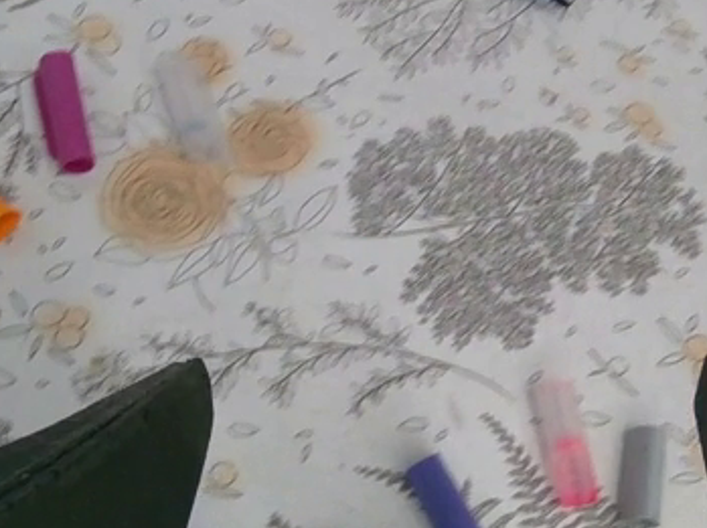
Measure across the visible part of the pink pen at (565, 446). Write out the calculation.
Real span ≈ 4.3 cm
Edge pixels: (547, 374), (580, 506)
Span in the image = √((580 − 547)² + (506 − 374)²) = 136 px
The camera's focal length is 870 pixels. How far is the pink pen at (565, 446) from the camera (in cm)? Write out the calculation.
Distance = focal length × real span / span in the image = 870 × 4.3 / 136 = 27.5 cm
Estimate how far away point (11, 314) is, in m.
0.259
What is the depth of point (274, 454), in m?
0.259
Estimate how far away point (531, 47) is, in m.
0.343
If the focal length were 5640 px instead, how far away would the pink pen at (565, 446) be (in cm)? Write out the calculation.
Distance = focal length × real span / span in the image = 5640 × 4.3 / 136 = 178.3 cm
